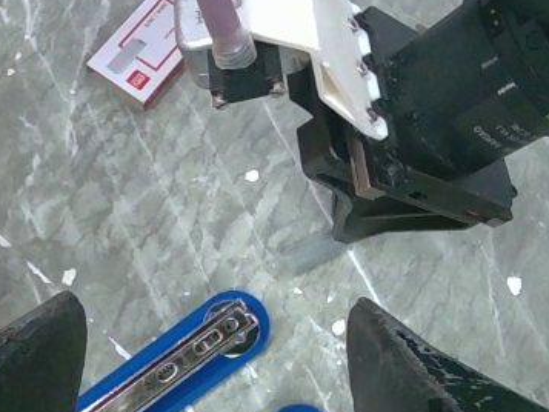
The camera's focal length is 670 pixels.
**Question:** How far back from the lens is the spot at pixel (x=165, y=254)?
A) 6.6 in B) 13.6 in
**Answer:** B

**Question:** Which one is closer to the lens, the spot at pixel (x=34, y=26) or the spot at pixel (x=297, y=2), in this image?
A) the spot at pixel (x=34, y=26) B) the spot at pixel (x=297, y=2)
**Answer:** B

**Question:** Not the pixel distance, the real one: how far is the spot at pixel (x=165, y=254) from the spot at pixel (x=156, y=37)?
A) 4.9 in B) 7.5 in
**Answer:** A

**Question:** quick q: the spot at pixel (x=100, y=148) under 9 in from the cam?
A) No B) Yes
**Answer:** A

**Question:** Give me the depth of the spot at pixel (x=156, y=37).
A) 14.8 in B) 30.1 in
**Answer:** A

**Question:** How far does the spot at pixel (x=489, y=332) lie from the point of view of this shot?
A) 26.7 in B) 14.4 in
**Answer:** B

**Question:** Calculate the distance from the spot at pixel (x=34, y=26) to the spot at pixel (x=100, y=148).
A) 1.0 in B) 3.3 in C) 6.0 in D) 1.8 in
**Answer:** B

